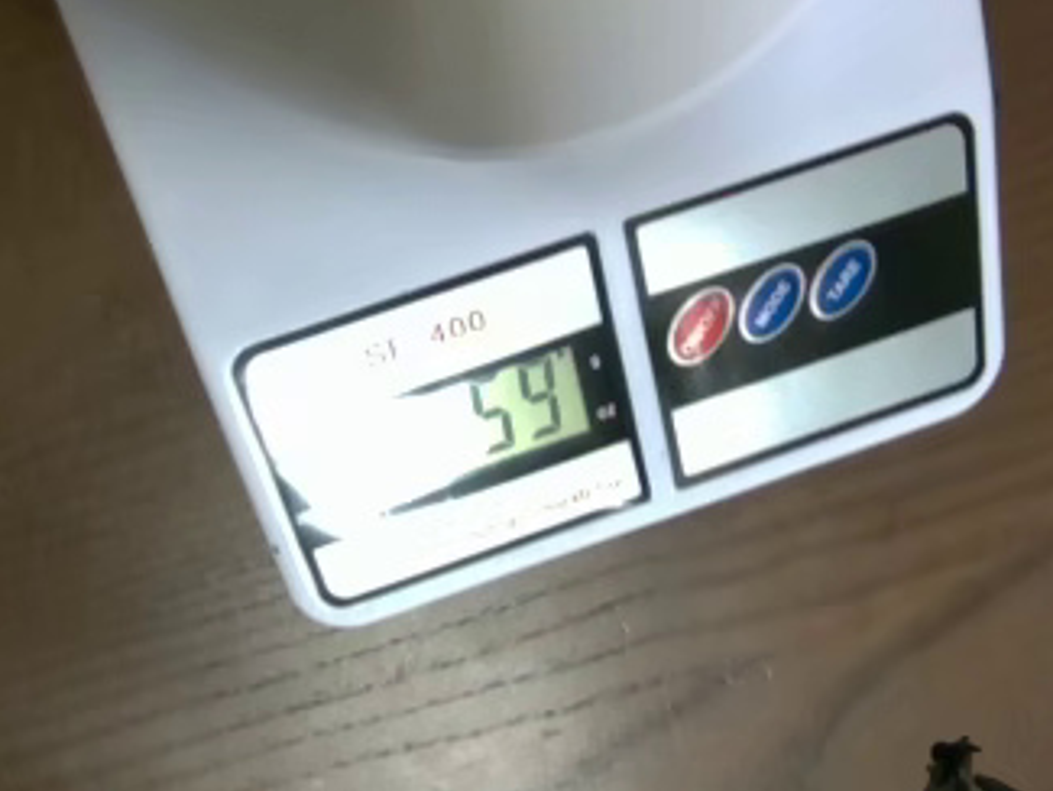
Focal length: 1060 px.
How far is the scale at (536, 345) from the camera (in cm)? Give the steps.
Physical size ≈ 15.5 cm
Opposite edges: (156, 254), (995, 218)
Apparent size = √((995 - 156)² + (254 - 218)²) = 840 px
Depth = focal length · physical size / apparent size = 1060 · 15.5 / 840 = 19.6 cm
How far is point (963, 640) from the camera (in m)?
0.249
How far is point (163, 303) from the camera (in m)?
0.201
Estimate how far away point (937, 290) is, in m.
0.202
